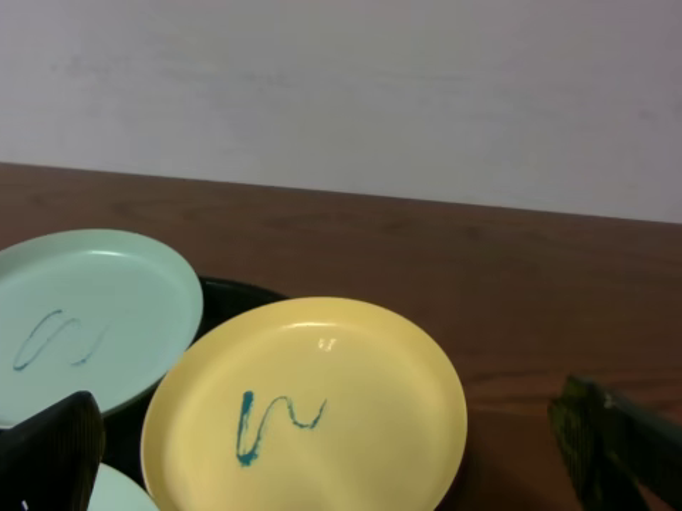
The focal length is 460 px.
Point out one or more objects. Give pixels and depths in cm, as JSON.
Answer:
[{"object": "mint plate", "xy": [57, 327], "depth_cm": 32.4}, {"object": "yellow plate", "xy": [306, 405], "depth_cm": 28.4}]

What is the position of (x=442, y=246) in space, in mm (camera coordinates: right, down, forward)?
(110, -10, 509)

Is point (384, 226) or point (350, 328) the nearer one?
point (350, 328)

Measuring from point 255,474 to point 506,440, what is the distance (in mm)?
157

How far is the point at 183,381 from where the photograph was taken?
0.287 m

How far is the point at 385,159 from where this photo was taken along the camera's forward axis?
1.936 ft

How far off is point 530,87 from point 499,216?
0.504 feet

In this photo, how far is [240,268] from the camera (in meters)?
0.439

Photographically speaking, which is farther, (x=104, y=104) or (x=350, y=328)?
(x=104, y=104)

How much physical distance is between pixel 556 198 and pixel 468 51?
21.8 centimetres

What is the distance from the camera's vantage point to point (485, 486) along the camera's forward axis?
10.47 inches

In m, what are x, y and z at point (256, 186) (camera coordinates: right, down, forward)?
(-0.114, -0.092, 0.614)

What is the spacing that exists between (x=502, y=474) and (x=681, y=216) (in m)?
0.498

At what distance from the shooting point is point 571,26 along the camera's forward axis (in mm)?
505

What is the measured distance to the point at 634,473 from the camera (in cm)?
6.8

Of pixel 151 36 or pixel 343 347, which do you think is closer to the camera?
pixel 343 347

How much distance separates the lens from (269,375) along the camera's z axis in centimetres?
30.3

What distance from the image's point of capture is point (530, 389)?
1.095 feet
